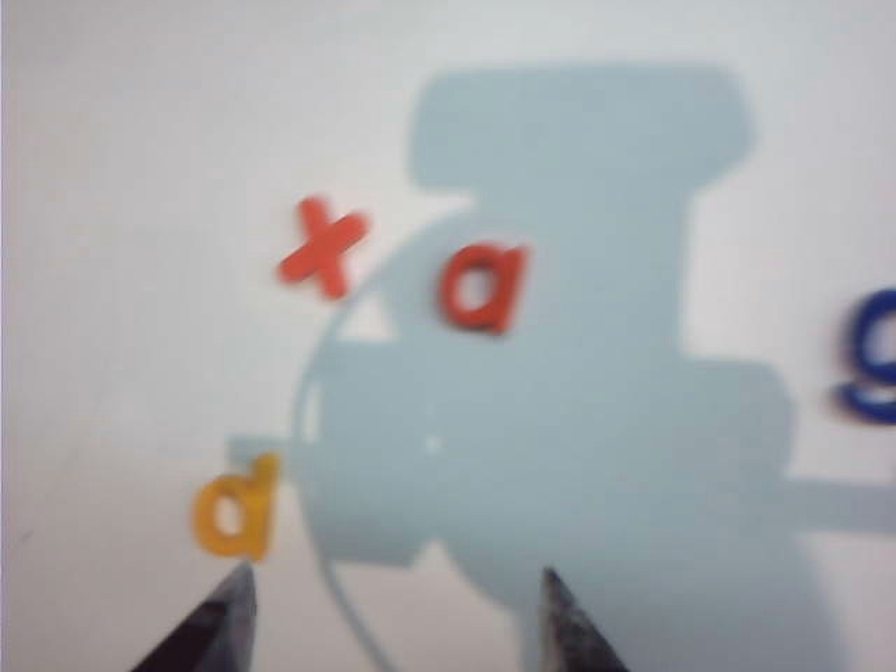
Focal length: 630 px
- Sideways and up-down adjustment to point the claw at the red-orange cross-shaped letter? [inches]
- Correction is 1.2 inches to the left and 0.3 inches up.
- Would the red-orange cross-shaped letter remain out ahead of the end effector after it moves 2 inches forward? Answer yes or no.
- Yes.
